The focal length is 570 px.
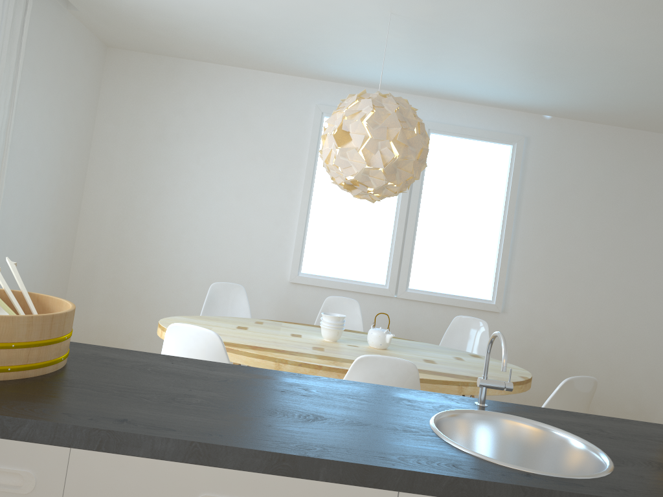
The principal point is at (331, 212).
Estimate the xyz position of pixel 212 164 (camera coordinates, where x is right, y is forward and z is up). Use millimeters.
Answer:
(-1043, 5031, 424)

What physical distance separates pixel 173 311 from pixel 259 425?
13.2 feet

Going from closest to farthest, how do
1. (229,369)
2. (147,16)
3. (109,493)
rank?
(109,493), (229,369), (147,16)

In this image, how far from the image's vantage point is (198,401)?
1.26 meters

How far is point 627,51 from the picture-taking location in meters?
3.43

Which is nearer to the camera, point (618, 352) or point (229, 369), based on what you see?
point (229, 369)

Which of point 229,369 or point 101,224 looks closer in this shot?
point 229,369

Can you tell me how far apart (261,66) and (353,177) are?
7.27ft

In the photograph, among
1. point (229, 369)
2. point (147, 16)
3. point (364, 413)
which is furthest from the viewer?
point (147, 16)

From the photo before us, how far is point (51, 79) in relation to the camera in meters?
4.11

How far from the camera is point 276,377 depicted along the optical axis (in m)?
1.56

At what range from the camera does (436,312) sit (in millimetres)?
5059

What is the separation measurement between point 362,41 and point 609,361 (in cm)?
357

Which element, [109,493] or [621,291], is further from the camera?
[621,291]

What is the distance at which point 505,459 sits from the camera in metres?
1.48

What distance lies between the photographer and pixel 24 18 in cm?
356

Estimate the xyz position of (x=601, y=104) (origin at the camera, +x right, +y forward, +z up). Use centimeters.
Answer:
(215, 458, 86)

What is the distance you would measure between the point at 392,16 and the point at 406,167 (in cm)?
98

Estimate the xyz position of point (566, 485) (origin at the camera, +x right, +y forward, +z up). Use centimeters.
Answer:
(45, 109, -52)

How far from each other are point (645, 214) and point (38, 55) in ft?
16.7

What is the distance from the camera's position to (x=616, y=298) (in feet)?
16.8

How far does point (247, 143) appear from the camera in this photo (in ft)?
16.6

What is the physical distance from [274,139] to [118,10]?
163cm
